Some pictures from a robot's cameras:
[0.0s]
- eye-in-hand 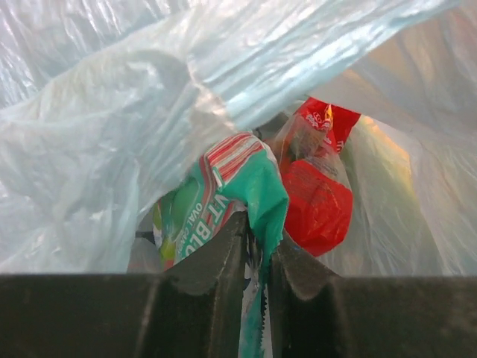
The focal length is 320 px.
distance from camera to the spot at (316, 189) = 8.2 inches
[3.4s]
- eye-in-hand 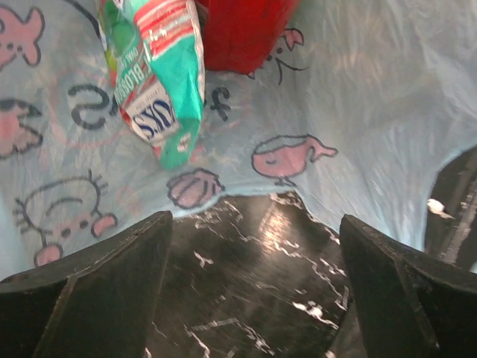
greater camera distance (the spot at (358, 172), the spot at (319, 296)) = The spot at (319, 296)
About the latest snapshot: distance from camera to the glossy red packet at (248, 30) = 8.2 inches
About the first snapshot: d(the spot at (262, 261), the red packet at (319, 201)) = 3.9 inches
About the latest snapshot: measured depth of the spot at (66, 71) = 10.4 inches
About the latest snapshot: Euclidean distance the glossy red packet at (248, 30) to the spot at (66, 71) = 6.0 inches
